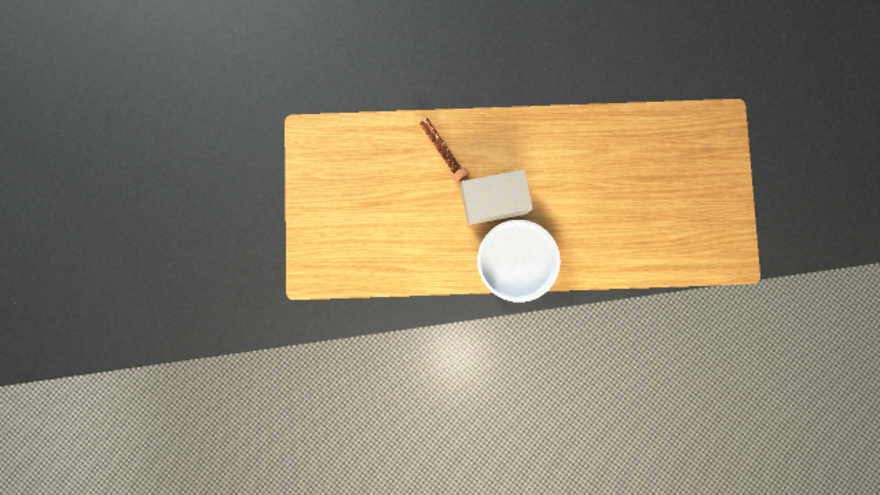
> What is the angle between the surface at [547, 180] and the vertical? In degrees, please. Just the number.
90
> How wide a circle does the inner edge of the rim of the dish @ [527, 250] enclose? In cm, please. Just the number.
10.6
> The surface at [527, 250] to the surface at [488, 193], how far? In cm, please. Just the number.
10.3
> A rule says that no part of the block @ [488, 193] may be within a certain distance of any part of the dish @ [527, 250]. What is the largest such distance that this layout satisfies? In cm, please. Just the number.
0.7
